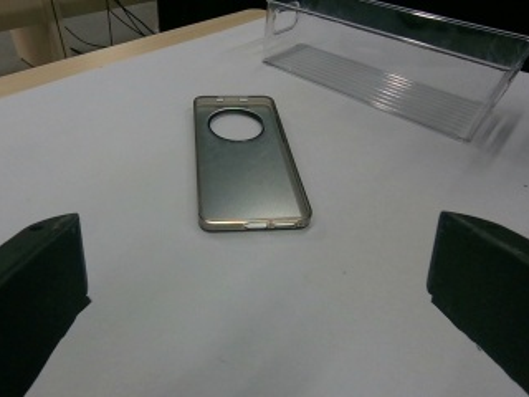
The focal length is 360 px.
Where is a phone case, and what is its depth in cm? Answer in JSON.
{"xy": [253, 199], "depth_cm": 27.2}
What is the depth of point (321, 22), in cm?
39.9
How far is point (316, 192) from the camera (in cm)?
28.2
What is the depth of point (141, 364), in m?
0.178
